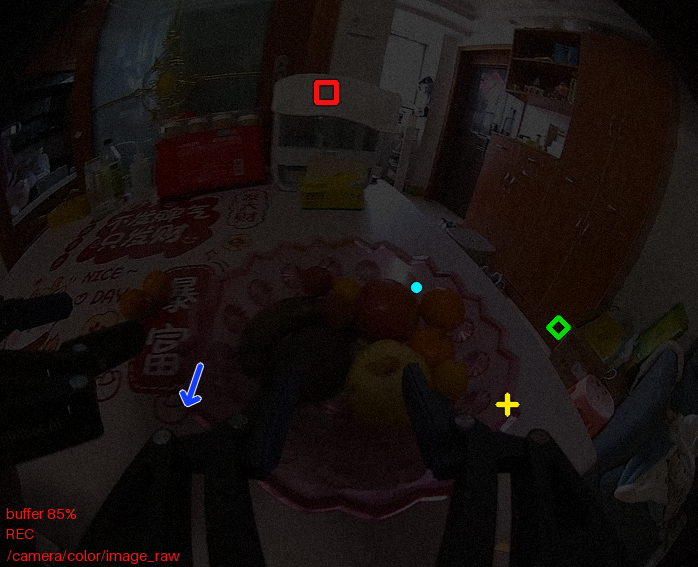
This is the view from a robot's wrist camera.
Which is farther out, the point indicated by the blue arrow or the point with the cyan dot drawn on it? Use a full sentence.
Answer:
Between the point indicated by the blue arrow and the point with the cyan dot drawn on it, the one lying at greater depth is the point with the cyan dot drawn on it.
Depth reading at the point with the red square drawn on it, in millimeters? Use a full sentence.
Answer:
Relative to the camera, the point with the red square drawn on it sits at a depth of 449 mm.
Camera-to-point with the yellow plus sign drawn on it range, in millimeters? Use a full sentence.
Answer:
Relative to the camera, the point with the yellow plus sign drawn on it sits at a depth of 165 mm.
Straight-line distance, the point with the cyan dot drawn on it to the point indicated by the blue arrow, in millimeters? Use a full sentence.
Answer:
From the point with the cyan dot drawn on it to the point indicated by the blue arrow it is 251 mm.
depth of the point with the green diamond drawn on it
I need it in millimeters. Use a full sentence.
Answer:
The depth of the point with the green diamond drawn on it is 1292 mm.
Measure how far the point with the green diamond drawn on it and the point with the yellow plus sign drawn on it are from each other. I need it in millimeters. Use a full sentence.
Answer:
The segment joining the point with the green diamond drawn on it and the point with the yellow plus sign drawn on it has a length of 1641 mm.
